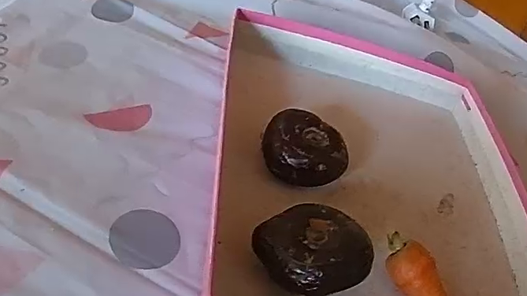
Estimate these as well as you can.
Q1. Sweeping the dark fruits closer to the carrot: fingers go on which side of the dark fruits, right or left, in the camera view?
A1. Left.

Q2. If the dark fruits is going to bump into the carrot by moving sideways, it has to move which way in the picture, left or right?
A2. Right.

Q3. If pixels are streamed from the bottom row upward, does the carrot arrive before the dark fruits?
A3. Yes.

